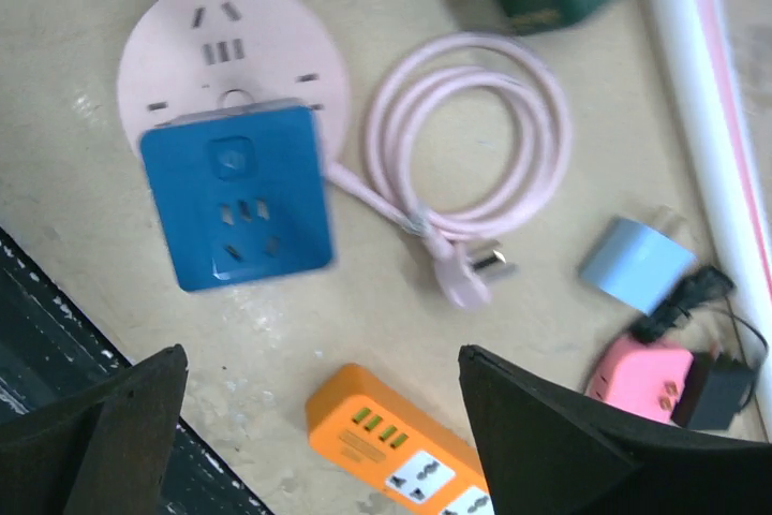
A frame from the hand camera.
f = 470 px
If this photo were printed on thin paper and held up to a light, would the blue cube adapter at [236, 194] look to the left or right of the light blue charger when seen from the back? right
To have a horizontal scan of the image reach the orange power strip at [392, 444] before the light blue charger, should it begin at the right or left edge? left
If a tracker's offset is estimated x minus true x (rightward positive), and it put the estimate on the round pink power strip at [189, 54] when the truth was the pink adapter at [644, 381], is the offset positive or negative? negative
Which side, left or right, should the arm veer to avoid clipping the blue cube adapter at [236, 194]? right
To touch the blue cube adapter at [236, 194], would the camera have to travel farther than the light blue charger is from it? no
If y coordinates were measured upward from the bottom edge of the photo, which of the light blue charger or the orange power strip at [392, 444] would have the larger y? the light blue charger
